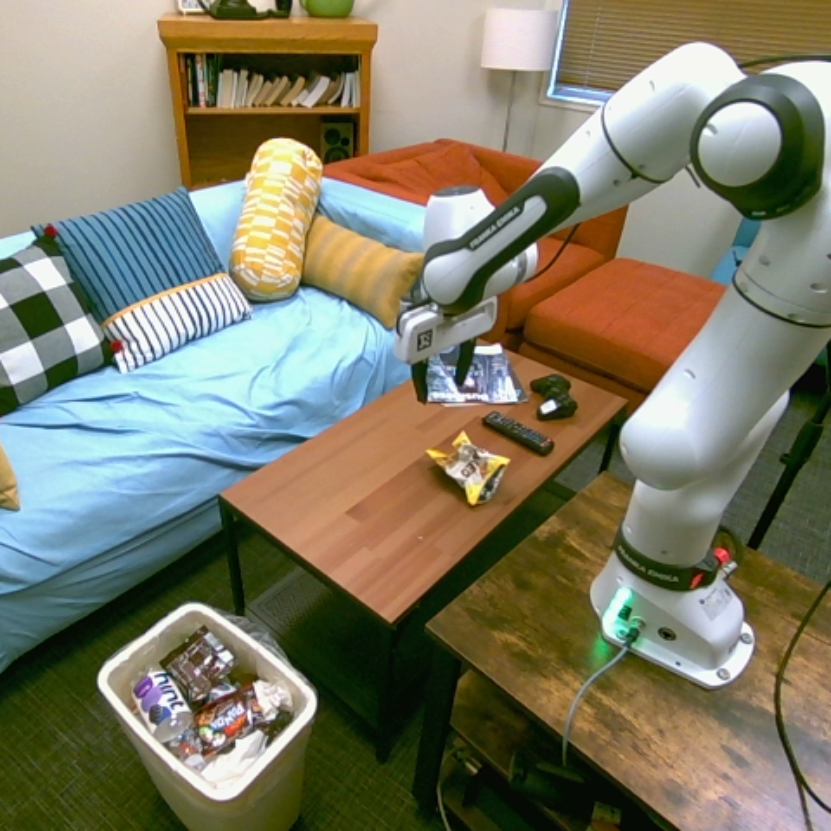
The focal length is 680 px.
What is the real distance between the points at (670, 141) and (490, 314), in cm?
46.5
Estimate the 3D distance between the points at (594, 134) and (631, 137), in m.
0.044
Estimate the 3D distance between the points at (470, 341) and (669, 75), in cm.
53.5
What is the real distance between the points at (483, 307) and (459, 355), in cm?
9.6
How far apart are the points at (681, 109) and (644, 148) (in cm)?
4.8
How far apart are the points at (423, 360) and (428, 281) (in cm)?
20.8
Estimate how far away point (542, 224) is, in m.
0.780
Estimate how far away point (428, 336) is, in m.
1.063
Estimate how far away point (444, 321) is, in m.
1.072
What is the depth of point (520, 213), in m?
0.791
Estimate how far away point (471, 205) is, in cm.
94.8
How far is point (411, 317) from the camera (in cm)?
103.8
